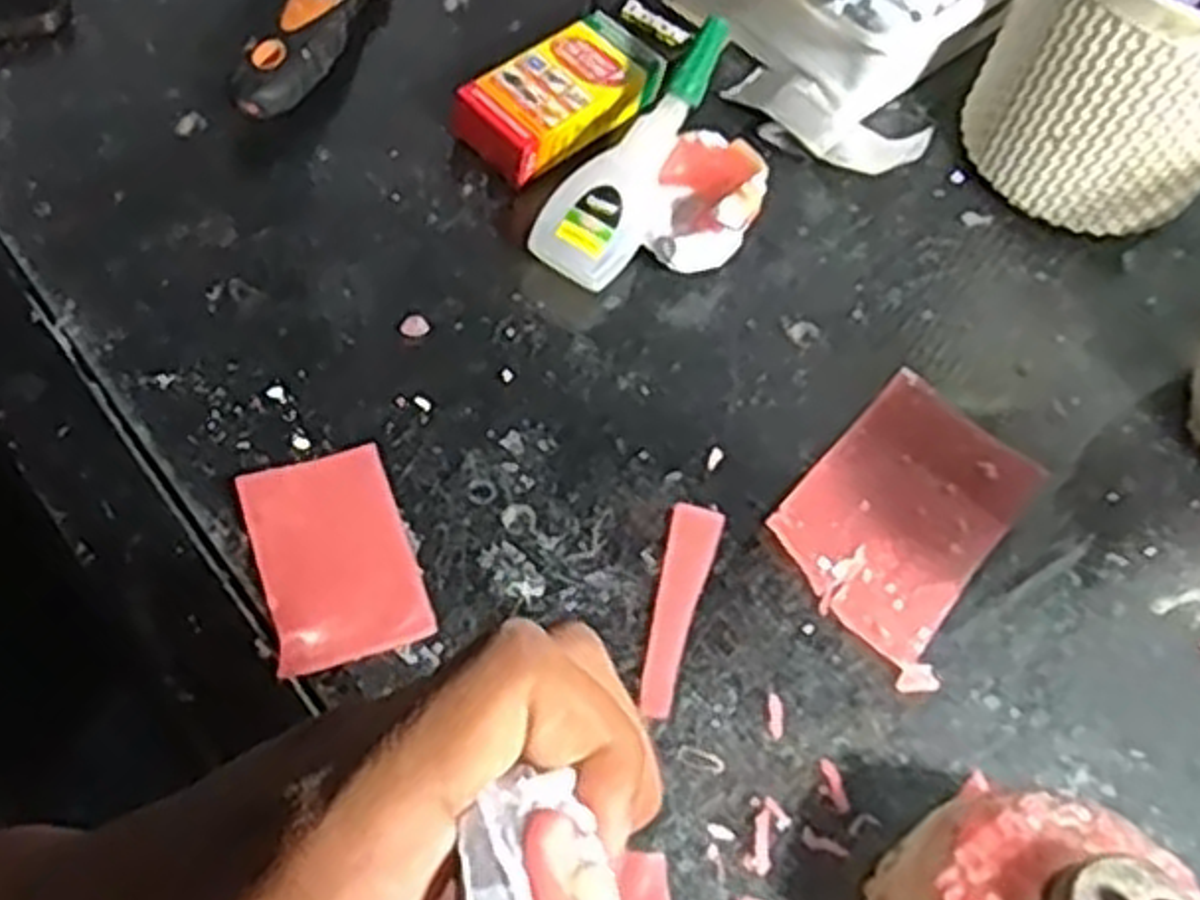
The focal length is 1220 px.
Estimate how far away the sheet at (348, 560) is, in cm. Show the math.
Edge pixels: (308, 461), (360, 661)
Real size ~ 6.3 cm
Size in the image = sqrt((360 - 308)**2 + (661 - 461)**2) = 207 px
Depth = focal length * real size / size in the image = 1220 * 6.3 / 207 = 37.1 cm
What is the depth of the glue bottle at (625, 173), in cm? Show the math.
Edge pixels: (728, 31), (530, 253)
Real size ~ 10.6 cm
Size in the image = sqrt((728 - 530)**2 + (253 - 31)**2) = 297 px
Depth = focal length * real size / size in the image = 1220 * 10.6 / 297 = 43.5 cm
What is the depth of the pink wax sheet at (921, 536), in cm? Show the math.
Edge pixels: (968, 418), (822, 613)
Real size ~ 7.8 cm
Size in the image = sqrt((968 - 822)**2 + (613 - 418)**2) = 244 px
Depth = focal length * real size / size in the image = 1220 * 7.8 / 244 = 39.0 cm
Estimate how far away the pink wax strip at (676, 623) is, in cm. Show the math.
Edge pixels: (701, 506), (647, 718)
Real size ~ 6.6 cm
Size in the image = sqrt((701 - 647)**2 + (718 - 506)**2) = 219 px
Depth = focal length * real size / size in the image = 1220 * 6.6 / 219 = 36.8 cm
